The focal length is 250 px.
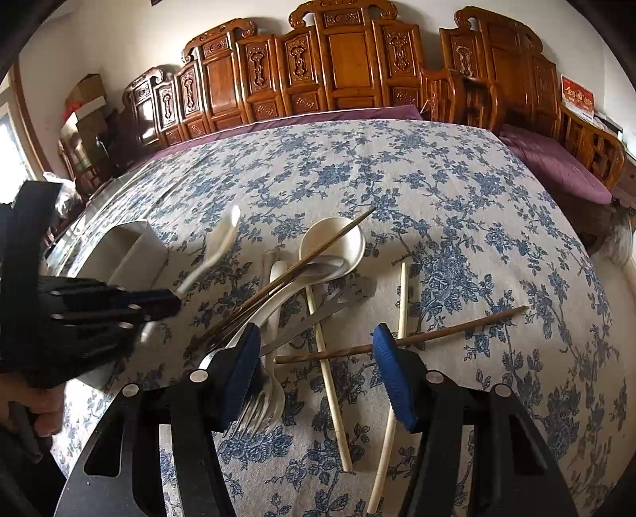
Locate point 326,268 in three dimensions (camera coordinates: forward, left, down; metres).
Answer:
(0.211, -0.009, 0.000)

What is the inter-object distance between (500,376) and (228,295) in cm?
23.9

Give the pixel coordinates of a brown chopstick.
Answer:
(402, 342)

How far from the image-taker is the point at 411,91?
2.797 feet

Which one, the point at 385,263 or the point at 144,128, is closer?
the point at 385,263

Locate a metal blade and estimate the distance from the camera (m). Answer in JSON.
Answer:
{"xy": [318, 314], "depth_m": 0.188}

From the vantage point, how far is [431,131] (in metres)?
0.41

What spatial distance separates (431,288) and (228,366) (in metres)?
0.17

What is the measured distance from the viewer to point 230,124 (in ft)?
3.78

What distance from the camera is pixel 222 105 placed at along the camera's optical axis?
109.0 cm

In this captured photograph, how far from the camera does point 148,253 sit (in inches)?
9.40

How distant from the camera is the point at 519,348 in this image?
0.13m

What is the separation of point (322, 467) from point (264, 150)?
50.5 cm

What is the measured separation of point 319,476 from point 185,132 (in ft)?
5.63

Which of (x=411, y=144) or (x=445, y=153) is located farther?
(x=411, y=144)

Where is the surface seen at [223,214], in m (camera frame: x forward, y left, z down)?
(0.311, 0.126, -0.073)

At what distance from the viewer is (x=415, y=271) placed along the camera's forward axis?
0.657ft

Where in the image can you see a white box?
[131,247]

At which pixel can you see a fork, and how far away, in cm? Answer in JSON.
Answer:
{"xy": [258, 402], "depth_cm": 14.7}

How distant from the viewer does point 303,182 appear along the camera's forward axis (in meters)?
0.33

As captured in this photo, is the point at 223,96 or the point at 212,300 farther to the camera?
the point at 223,96
